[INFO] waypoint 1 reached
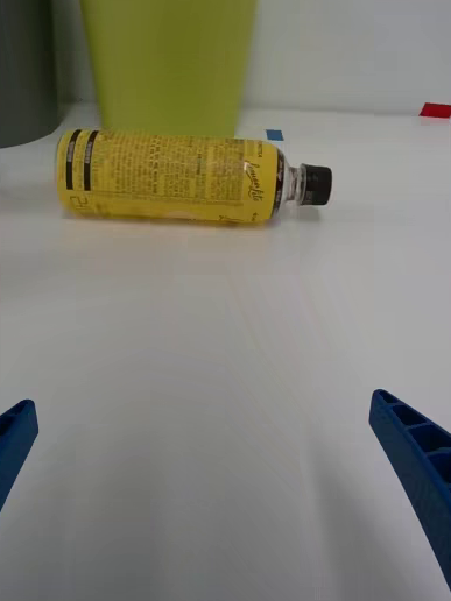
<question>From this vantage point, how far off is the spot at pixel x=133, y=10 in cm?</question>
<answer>around 38.4 cm</answer>
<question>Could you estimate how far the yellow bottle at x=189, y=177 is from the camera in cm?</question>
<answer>around 32.4 cm</answer>
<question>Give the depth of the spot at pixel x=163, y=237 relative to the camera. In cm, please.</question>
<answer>around 34.4 cm</answer>
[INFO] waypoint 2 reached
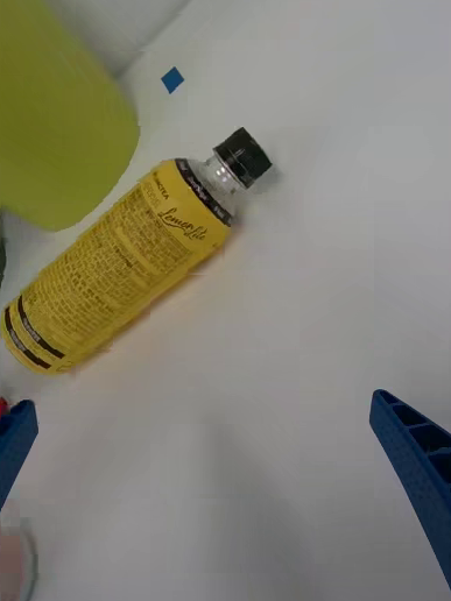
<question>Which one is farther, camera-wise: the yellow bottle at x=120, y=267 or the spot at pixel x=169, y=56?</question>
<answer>the spot at pixel x=169, y=56</answer>
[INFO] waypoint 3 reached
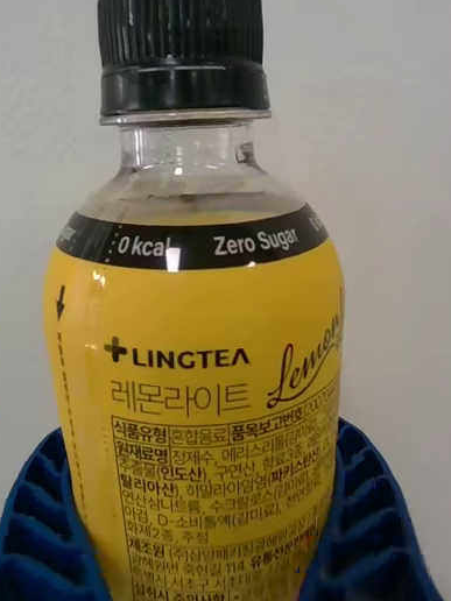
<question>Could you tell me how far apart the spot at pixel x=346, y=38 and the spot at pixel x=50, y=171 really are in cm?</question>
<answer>around 12.4 cm</answer>
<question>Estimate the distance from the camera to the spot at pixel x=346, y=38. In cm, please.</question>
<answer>around 16.2 cm</answer>
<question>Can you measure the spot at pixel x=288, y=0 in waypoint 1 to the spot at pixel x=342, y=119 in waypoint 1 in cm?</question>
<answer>around 16.0 cm</answer>
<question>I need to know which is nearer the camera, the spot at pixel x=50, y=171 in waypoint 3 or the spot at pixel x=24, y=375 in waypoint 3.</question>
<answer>the spot at pixel x=50, y=171 in waypoint 3</answer>
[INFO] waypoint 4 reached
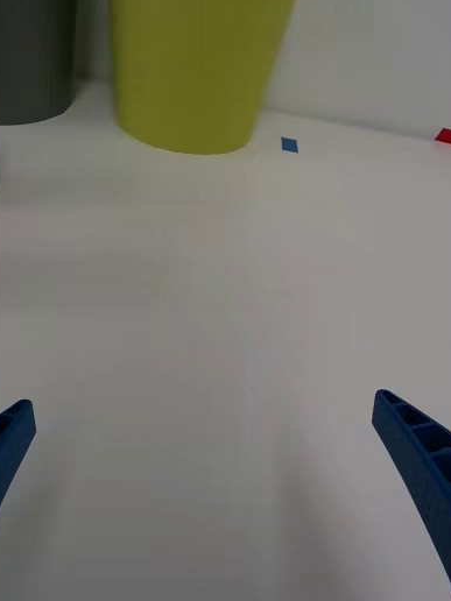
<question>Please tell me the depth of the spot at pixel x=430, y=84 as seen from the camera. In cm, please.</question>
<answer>around 57.9 cm</answer>
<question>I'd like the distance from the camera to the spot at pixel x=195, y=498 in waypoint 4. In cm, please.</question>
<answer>around 21.3 cm</answer>
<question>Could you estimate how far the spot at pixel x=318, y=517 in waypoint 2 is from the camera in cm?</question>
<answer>around 20.3 cm</answer>
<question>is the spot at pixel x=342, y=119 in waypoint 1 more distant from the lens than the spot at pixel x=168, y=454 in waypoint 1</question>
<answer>yes</answer>
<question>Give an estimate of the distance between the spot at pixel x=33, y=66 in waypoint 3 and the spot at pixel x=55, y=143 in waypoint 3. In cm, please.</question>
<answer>around 2.9 cm</answer>
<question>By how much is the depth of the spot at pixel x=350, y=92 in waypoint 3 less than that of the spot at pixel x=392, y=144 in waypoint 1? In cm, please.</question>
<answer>36.6 cm</answer>
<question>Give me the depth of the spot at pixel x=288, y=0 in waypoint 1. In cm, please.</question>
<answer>around 53.8 cm</answer>
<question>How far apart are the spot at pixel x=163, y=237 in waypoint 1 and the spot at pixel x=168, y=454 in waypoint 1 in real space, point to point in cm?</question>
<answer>around 18.3 cm</answer>
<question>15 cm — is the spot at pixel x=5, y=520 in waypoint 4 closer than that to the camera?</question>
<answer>no</answer>
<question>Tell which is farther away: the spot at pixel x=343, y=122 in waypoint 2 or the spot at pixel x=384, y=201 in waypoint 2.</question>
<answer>the spot at pixel x=343, y=122 in waypoint 2</answer>
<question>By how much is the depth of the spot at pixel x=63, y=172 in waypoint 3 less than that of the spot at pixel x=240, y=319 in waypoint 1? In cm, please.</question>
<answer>9.8 cm</answer>
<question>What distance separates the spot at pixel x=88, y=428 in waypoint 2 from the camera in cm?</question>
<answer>around 30.5 cm</answer>
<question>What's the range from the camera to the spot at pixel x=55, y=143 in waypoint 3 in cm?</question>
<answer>around 17.5 cm</answer>
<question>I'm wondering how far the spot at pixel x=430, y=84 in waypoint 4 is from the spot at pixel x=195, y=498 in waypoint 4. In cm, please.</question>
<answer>around 58.8 cm</answer>
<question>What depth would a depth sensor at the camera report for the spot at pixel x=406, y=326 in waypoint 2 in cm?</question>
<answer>around 21.4 cm</answer>
